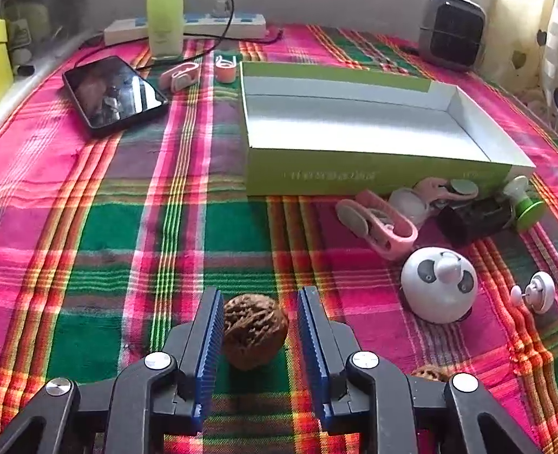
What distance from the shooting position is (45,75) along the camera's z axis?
33.3 centimetres

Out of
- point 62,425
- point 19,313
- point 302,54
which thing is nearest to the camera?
point 62,425

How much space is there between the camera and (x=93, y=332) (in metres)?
0.135

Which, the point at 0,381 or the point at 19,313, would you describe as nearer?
the point at 0,381

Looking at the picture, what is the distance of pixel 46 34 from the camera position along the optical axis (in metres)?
0.379

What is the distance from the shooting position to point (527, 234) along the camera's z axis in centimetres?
21.2

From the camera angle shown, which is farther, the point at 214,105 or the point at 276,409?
the point at 214,105

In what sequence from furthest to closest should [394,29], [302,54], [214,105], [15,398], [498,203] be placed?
[394,29], [302,54], [214,105], [498,203], [15,398]

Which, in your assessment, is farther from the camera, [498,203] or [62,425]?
[498,203]

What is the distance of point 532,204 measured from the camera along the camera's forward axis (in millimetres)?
193

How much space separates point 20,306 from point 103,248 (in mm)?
60

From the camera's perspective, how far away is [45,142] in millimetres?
229

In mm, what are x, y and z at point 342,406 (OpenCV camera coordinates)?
(16, 43, 71)

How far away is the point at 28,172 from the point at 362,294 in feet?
0.817

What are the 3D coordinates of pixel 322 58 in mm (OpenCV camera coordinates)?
(61, -224, 403)

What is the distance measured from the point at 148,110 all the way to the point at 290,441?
260 millimetres

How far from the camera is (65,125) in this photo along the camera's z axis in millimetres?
247

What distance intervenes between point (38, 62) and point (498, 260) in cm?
62.0

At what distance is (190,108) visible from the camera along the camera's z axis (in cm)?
27.8

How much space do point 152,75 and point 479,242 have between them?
352 millimetres

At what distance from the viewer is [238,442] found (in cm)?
11.2

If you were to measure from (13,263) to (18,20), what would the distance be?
0.467 meters

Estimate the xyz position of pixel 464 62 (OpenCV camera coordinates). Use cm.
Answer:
(32.5, -27.7, 45.9)
